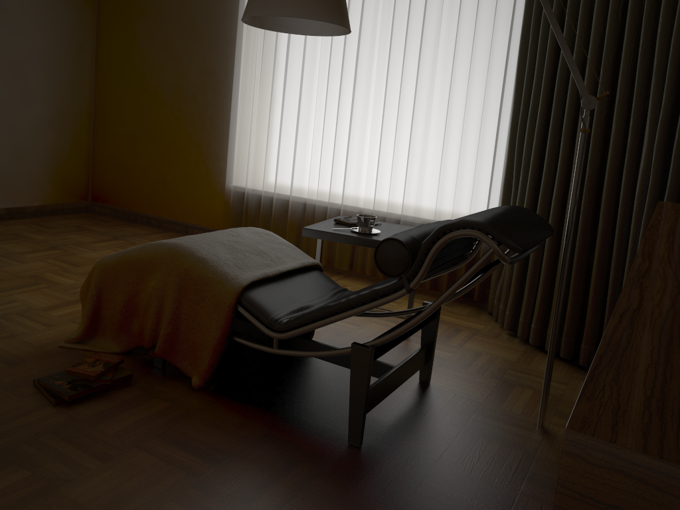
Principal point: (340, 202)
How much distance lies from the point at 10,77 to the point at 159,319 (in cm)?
337

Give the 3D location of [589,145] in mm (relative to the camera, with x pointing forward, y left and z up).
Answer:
(2741, -1165, 267)

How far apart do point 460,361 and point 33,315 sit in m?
2.02

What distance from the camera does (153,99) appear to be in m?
4.96

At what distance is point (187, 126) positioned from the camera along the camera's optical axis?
4787 millimetres

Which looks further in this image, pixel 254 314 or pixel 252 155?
pixel 252 155

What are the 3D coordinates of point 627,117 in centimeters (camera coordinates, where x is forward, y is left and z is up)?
(255, -125, 37)

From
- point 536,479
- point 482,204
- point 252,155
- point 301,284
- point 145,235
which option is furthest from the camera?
point 145,235

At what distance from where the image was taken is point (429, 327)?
2413 mm

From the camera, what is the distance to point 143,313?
92.9 inches

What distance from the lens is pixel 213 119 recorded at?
465 centimetres

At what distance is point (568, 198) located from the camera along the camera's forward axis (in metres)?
2.80

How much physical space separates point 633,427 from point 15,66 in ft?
17.4

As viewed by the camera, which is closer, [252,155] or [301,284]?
[301,284]

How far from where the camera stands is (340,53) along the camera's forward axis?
395cm

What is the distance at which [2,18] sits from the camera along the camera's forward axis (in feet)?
14.9

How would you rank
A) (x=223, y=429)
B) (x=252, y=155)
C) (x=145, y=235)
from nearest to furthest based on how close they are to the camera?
1. (x=223, y=429)
2. (x=252, y=155)
3. (x=145, y=235)

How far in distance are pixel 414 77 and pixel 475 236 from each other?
2.21 m

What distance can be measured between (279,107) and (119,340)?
2231 mm

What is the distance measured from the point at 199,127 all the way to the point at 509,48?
2.52m

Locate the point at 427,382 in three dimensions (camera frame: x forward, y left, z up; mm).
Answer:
(2435, -363, -750)

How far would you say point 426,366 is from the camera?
2433 millimetres

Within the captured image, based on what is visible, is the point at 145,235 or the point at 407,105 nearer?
the point at 407,105
